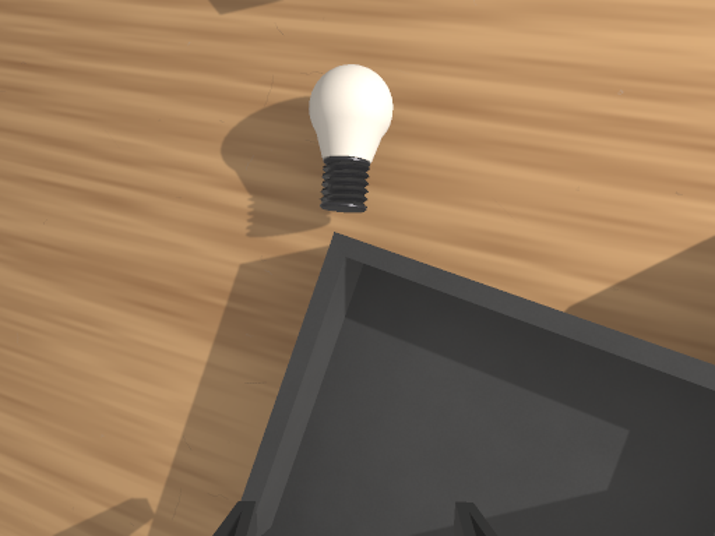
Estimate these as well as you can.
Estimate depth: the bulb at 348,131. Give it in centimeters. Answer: Somewhere near 18.6 centimeters.
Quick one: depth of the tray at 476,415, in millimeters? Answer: Close to 191 millimeters.
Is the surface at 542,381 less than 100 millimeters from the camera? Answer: no
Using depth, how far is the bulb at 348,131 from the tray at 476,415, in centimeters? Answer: Around 10.4 centimeters.
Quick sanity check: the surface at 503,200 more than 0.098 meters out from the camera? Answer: yes
